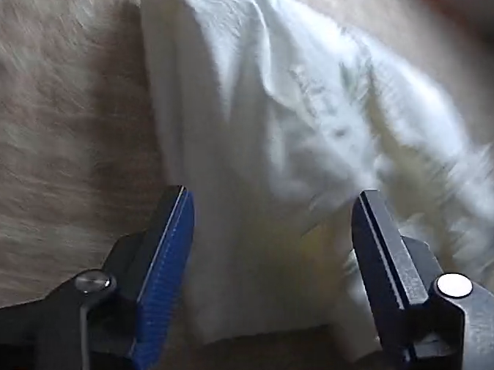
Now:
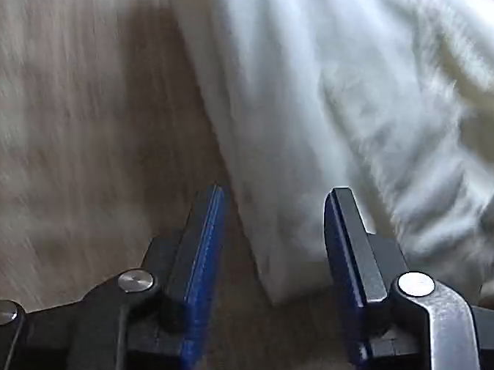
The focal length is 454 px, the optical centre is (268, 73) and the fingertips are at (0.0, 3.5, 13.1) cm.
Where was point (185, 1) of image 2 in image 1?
[155, 35]
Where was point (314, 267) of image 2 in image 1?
[247, 309]
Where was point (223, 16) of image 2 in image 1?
[190, 52]
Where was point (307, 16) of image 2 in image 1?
[269, 67]
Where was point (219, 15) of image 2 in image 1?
[186, 51]
